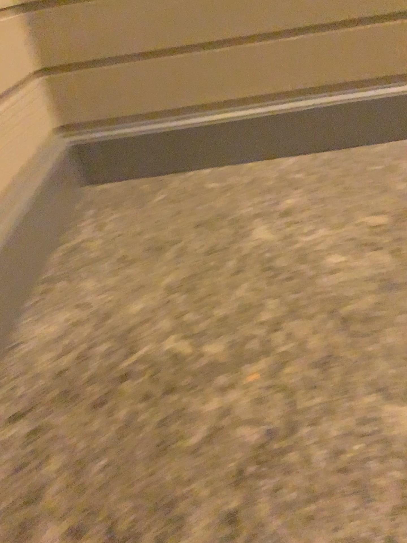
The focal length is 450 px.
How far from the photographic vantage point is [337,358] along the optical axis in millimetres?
1285

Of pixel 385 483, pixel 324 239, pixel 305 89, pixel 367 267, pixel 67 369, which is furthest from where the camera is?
pixel 305 89

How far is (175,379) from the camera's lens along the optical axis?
1.31 m

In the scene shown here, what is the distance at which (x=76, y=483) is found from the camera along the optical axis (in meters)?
1.08

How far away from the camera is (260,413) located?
1.17 metres

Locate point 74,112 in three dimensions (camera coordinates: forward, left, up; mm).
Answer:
(2502, 713, 851)

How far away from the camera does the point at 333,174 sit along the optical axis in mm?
2309

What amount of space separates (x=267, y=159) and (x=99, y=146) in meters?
0.96

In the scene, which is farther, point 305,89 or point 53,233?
point 305,89

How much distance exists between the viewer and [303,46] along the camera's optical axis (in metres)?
2.34

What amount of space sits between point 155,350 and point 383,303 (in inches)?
29.5

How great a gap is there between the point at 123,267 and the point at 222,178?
2.99 ft

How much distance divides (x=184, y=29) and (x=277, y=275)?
1459 mm

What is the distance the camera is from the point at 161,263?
6.04 ft

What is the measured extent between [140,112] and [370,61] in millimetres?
1268

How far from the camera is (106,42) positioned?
2354 millimetres

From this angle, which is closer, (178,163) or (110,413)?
(110,413)

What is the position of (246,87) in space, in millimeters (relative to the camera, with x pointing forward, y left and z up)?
(2455, -237, 974)

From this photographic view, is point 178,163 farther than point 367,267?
Yes

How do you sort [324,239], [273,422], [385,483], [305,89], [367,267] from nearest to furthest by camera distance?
[385,483], [273,422], [367,267], [324,239], [305,89]

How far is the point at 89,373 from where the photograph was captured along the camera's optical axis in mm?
1380

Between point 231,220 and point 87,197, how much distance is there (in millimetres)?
877

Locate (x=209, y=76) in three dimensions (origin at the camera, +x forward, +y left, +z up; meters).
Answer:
(2.42, -0.04, 1.02)
